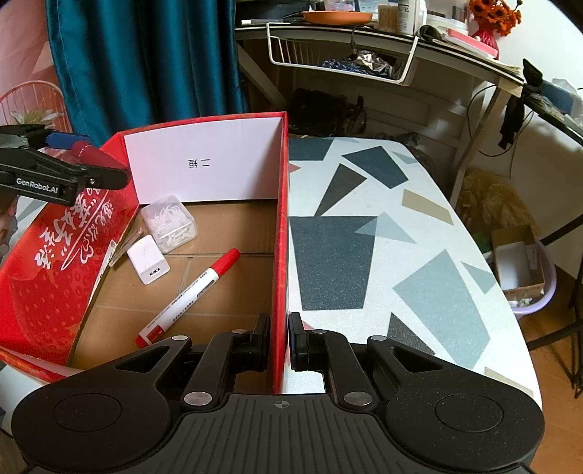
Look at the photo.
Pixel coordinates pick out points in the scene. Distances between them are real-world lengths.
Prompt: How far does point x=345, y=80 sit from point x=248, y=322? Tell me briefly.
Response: 1055 mm or so.

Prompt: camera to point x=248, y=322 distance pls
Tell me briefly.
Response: Roughly 243 mm.

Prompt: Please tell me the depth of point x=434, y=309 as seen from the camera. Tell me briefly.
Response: I'd estimate 251 mm.

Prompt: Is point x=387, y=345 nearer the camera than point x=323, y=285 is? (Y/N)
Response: Y

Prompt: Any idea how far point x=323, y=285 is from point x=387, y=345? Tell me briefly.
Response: Close to 198 mm.

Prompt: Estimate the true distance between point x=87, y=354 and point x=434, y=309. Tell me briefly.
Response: Roughly 360 mm.

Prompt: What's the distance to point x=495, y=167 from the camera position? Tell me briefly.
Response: Its depth is about 792 mm.

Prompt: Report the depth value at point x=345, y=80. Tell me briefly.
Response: About 911 mm from the camera.

